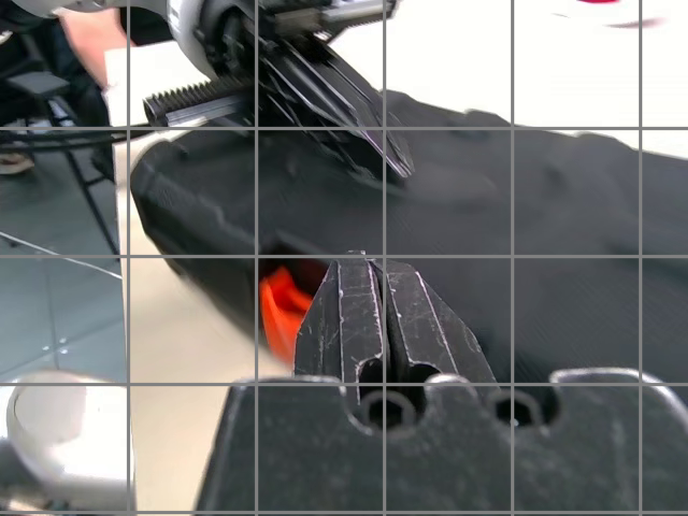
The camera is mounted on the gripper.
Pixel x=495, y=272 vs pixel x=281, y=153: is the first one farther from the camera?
No.
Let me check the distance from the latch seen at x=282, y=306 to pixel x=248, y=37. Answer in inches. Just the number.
4.5
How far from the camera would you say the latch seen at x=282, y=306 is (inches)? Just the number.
5.6
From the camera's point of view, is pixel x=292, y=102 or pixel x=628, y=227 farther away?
pixel x=292, y=102
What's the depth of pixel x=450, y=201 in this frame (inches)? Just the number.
6.0
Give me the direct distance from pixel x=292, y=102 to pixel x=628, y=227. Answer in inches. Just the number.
5.3
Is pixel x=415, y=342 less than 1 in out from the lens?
No.
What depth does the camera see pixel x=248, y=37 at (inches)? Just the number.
6.8
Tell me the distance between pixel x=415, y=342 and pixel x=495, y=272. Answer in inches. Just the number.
2.9
